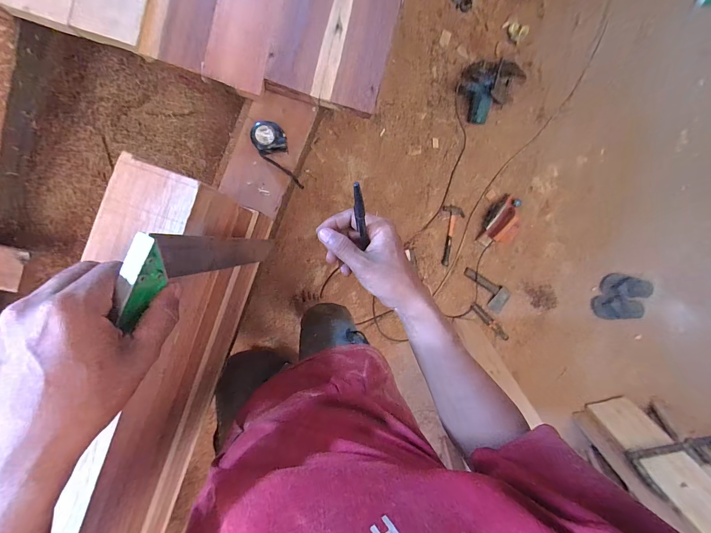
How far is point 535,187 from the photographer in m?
1.51

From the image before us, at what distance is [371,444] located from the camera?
313 mm

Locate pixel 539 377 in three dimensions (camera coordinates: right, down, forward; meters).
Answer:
(0.902, 0.544, 1.532)

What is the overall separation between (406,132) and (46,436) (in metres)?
1.49

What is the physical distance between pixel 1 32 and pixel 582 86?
209.4 centimetres

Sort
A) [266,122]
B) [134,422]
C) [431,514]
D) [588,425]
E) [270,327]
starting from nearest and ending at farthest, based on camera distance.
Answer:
[431,514] < [134,422] < [266,122] < [270,327] < [588,425]

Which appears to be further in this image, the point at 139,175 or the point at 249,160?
the point at 249,160

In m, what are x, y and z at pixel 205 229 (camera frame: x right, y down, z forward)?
(-0.158, -0.039, 0.328)

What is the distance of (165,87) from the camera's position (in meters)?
1.03

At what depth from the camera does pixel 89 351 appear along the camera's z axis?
0.595 ft

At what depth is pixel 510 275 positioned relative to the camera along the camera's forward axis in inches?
59.13

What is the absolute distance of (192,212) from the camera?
0.29 m

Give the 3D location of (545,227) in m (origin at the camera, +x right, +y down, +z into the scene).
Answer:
(0.930, -0.191, 1.535)

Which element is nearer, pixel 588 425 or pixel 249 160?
pixel 249 160

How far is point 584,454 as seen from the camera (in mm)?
1507

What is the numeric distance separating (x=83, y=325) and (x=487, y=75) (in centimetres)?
159.9

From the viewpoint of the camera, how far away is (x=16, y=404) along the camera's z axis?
0.556 ft

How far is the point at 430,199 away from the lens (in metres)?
1.44

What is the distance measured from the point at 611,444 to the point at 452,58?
6.287ft

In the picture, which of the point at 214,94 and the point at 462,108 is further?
the point at 462,108

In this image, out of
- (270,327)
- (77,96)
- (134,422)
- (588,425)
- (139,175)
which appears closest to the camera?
(139,175)

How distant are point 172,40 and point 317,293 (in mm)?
963

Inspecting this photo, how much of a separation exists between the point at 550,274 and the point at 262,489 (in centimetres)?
164.6
